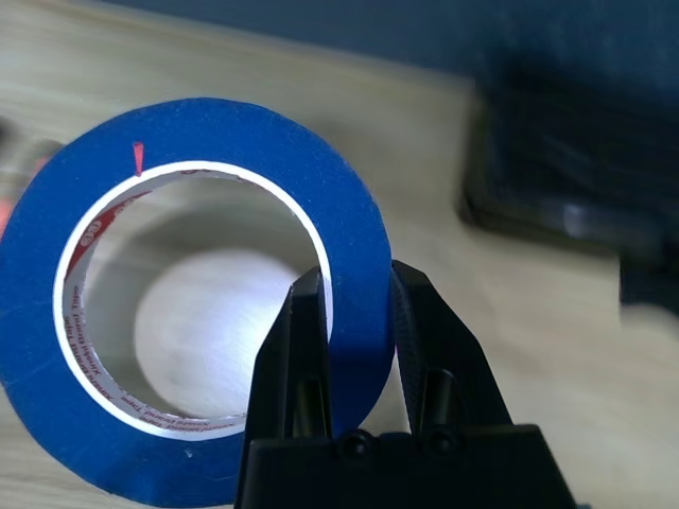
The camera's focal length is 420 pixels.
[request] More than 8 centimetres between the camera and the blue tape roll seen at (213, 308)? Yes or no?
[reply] Yes
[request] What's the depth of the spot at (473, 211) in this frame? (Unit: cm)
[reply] 22.6
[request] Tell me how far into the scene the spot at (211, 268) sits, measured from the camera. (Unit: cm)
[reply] 20.4
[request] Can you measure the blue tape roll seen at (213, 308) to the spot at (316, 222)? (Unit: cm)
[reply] 10.0
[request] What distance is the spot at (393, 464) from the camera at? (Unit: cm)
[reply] 6.3
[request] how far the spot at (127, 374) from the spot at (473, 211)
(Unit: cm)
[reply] 19.0
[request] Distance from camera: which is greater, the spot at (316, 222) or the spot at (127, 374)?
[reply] spot at (127, 374)
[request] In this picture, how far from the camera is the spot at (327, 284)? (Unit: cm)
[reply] 12.1
